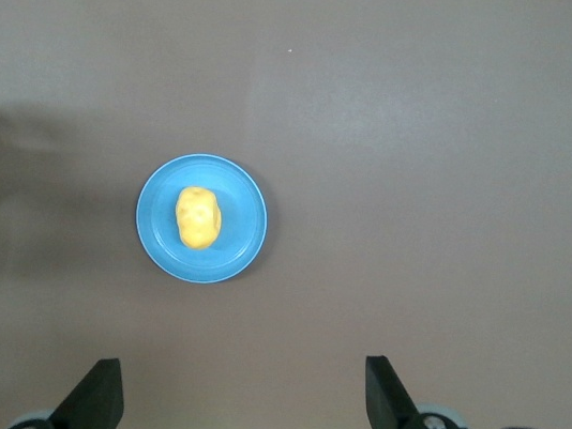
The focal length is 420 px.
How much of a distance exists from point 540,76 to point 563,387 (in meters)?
0.51

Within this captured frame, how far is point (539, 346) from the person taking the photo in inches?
27.04

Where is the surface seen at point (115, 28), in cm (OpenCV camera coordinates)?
(-25.3, -27.6, 60.0)

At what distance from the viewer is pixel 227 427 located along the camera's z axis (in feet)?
2.32

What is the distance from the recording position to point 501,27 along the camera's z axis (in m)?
0.61

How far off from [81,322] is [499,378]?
2.296ft

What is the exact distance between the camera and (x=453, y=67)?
0.62 meters

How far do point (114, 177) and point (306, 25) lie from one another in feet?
1.22

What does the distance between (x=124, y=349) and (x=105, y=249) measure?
0.17m

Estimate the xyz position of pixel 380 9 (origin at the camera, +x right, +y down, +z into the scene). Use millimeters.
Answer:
(137, -298, 602)

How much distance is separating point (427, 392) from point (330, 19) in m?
0.61

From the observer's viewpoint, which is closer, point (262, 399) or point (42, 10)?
point (42, 10)

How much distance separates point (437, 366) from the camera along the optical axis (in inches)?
27.21

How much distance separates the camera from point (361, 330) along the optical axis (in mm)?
680

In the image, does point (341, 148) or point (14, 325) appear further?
point (14, 325)

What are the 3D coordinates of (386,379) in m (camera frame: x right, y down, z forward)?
(0.031, 0.051, 0.129)

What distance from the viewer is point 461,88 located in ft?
2.04

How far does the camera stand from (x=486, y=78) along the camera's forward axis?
24.36 inches

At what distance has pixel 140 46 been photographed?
1.985ft

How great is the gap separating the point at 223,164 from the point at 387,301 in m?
0.34

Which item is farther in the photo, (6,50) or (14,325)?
(14,325)
